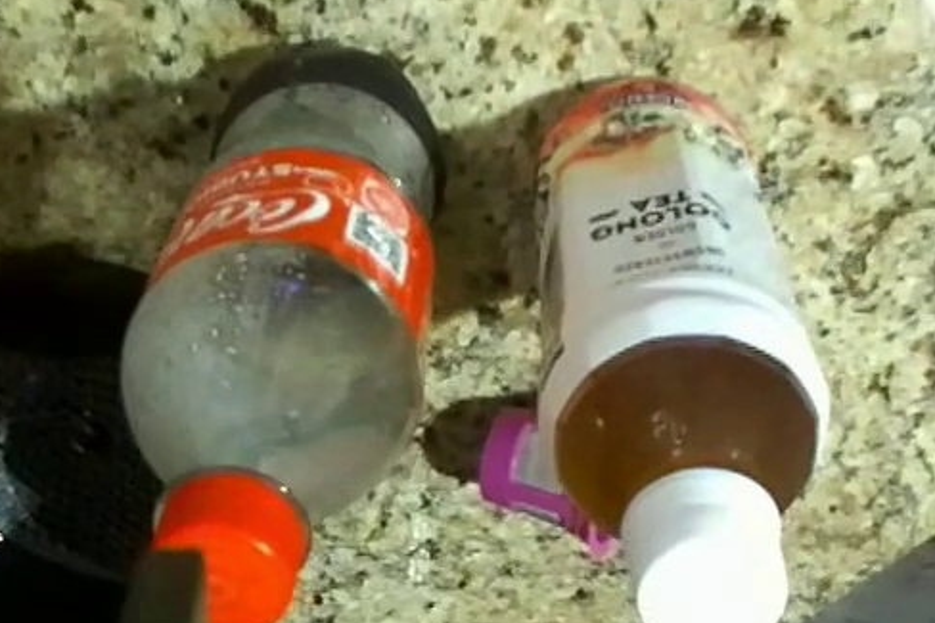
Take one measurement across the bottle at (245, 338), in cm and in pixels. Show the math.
Actual size ≈ 6.6 cm
Endpoints: (128, 330), (418, 352)
Size in the image = √((418 − 128)² + (352 − 330)²) = 291 px
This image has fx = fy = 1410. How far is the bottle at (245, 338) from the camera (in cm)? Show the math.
Depth = focal length × actual size ÷ size in the image = 1410 × 6.6 ÷ 291 = 32.0 cm
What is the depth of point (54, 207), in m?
0.477
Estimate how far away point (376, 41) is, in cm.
43.2
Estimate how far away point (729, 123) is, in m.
0.416
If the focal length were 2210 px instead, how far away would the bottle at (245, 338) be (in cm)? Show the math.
Depth = focal length × actual size ÷ size in the image = 2210 × 6.6 ÷ 291 = 50.1 cm
